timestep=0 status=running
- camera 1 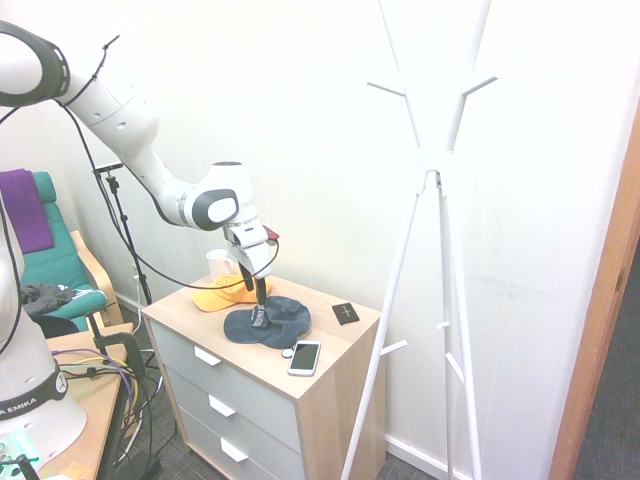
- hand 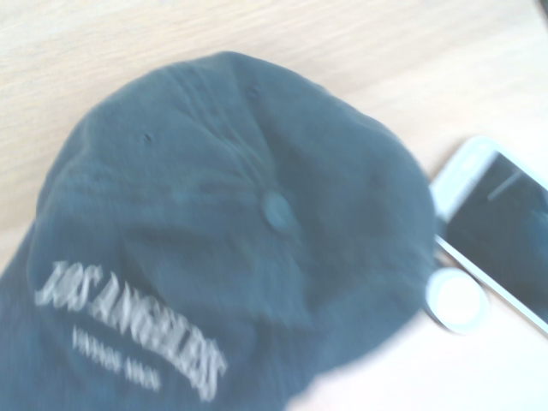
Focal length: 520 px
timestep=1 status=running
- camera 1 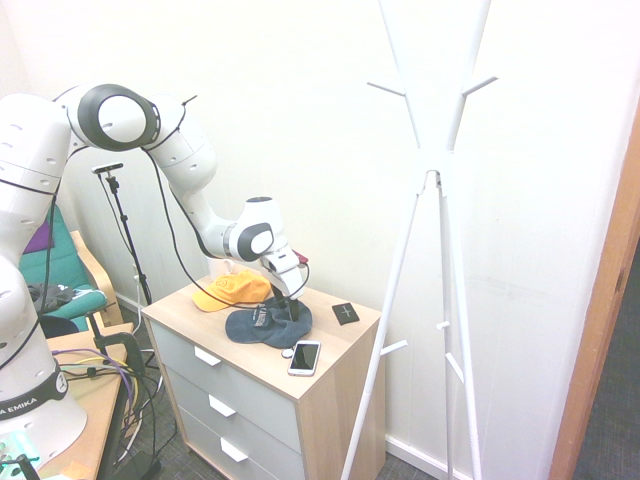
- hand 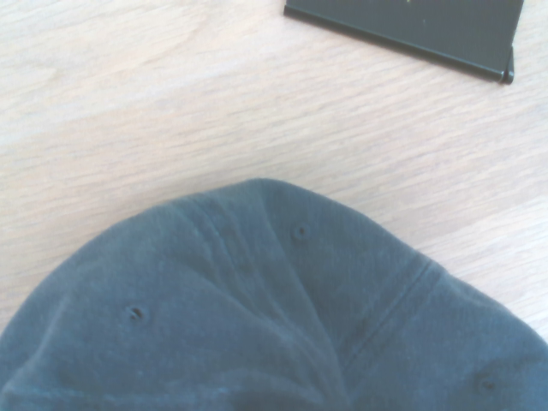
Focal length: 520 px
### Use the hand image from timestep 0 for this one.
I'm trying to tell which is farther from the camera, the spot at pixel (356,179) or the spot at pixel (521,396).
the spot at pixel (521,396)

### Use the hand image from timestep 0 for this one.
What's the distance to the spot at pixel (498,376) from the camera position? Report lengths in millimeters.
303 mm

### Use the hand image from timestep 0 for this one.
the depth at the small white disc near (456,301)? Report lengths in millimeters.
306 mm

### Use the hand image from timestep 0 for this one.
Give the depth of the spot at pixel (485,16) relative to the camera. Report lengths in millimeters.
331 mm

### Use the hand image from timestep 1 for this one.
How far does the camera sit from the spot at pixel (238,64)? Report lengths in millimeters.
229 mm

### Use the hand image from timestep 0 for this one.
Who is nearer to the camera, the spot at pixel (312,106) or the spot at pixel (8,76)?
the spot at pixel (312,106)

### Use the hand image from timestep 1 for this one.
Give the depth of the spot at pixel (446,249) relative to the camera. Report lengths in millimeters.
221 mm

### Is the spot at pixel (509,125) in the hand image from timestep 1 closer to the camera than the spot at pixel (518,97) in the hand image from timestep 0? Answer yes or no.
yes

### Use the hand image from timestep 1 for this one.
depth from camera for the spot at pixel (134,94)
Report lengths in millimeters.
226 mm

